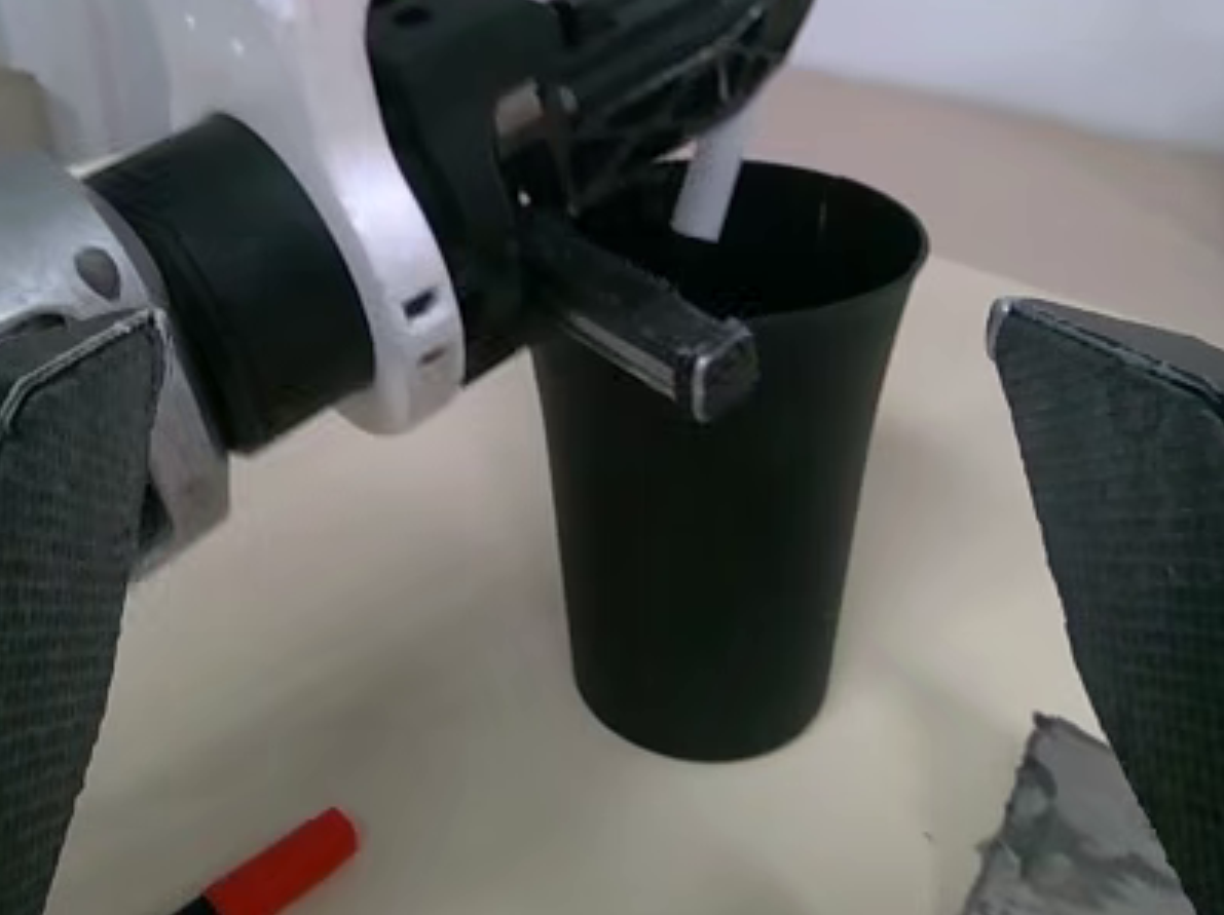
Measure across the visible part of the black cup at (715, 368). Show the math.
Physical span ≈ 13.0 cm
Edge pixels: (631, 737), (762, 163)
Span in pixels = √((762 - 631)² + (737 - 163)²) = 589 px
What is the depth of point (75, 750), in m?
0.080
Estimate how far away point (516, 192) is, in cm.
18.2
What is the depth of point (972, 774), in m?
0.255
